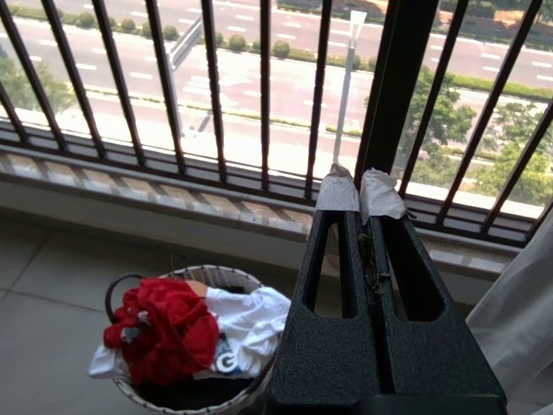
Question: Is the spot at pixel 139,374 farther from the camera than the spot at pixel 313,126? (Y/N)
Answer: N.

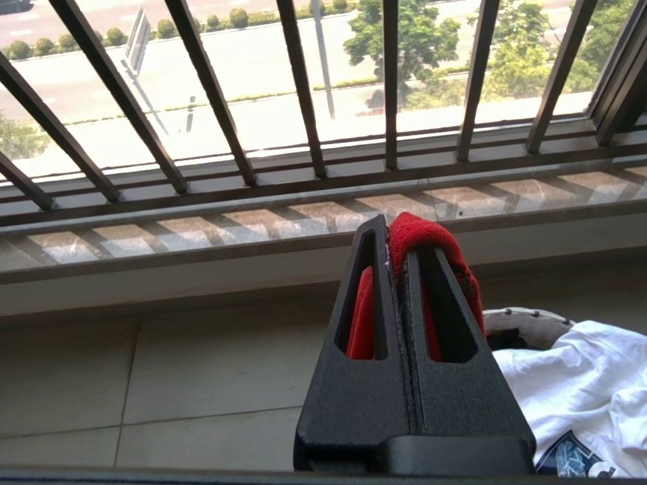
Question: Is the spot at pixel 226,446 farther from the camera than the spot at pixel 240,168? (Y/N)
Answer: Y.

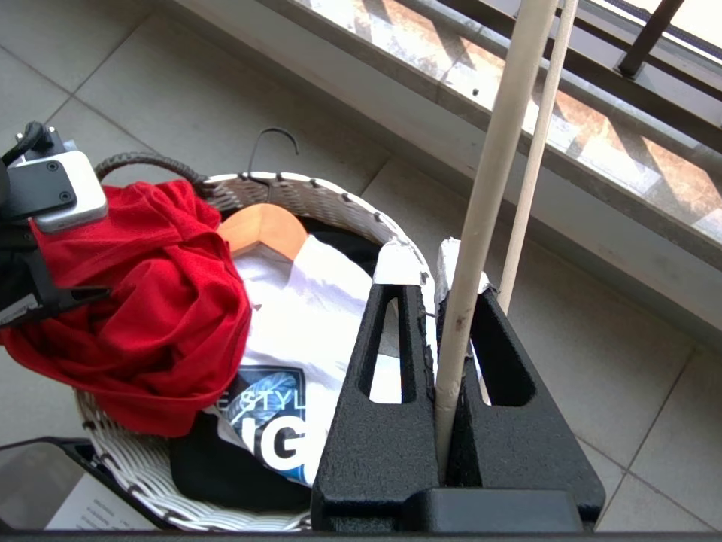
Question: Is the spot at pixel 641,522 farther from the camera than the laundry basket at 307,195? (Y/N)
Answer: Y.

